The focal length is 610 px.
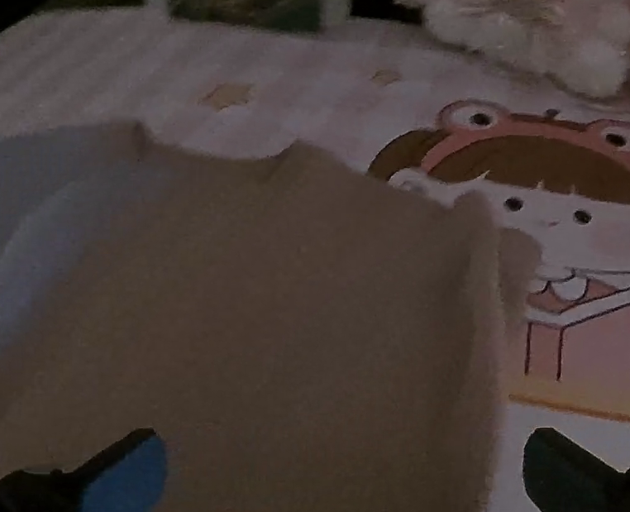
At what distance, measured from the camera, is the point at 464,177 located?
32.8cm

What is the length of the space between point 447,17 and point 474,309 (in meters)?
0.268

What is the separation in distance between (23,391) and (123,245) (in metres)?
0.091

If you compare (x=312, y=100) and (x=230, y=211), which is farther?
(x=312, y=100)

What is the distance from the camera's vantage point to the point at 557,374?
0.757 ft

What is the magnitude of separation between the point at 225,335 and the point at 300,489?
7.5cm

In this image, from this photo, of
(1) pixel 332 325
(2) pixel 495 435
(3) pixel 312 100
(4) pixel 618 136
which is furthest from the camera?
(3) pixel 312 100

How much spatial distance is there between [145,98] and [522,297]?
30.0 cm

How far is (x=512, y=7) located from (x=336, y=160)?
0.594ft

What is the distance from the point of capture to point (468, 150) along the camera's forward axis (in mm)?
347

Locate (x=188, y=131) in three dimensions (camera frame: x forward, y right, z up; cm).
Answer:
(38.4, -8.1, 8.0)

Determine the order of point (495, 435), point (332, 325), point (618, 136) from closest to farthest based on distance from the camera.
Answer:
point (495, 435)
point (332, 325)
point (618, 136)

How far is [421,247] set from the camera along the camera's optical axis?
27.2 cm

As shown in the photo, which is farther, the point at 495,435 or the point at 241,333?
the point at 241,333

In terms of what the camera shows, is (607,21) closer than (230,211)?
No

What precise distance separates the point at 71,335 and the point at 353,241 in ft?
0.437

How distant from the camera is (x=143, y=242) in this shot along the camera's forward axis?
0.292 m

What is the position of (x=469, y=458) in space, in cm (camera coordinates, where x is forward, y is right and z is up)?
(19.8, 5.3, -6.9)

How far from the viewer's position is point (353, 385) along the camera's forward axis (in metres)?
0.225

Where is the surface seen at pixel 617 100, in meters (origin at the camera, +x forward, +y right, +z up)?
(0.381, 0.209, 0.110)

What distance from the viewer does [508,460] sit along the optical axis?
0.675 ft

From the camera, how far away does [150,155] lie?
13.90 inches

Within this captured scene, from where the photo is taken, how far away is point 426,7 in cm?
43.4
